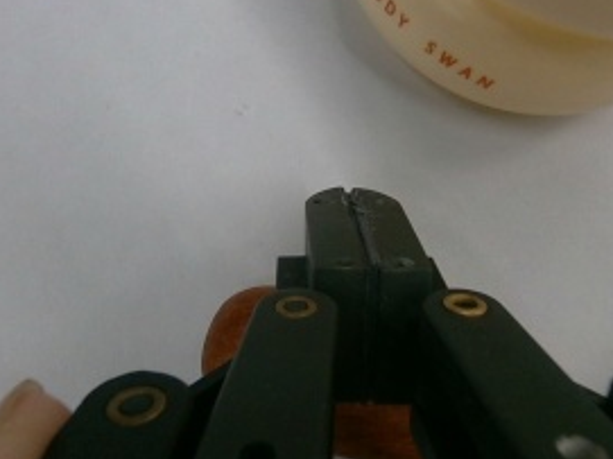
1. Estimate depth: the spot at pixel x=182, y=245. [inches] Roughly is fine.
5
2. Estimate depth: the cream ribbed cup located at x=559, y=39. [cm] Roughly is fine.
10
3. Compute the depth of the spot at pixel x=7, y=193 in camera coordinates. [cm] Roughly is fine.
12
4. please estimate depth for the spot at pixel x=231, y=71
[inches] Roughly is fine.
5
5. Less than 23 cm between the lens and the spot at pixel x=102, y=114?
Yes.
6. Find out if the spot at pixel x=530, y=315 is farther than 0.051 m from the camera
Yes.
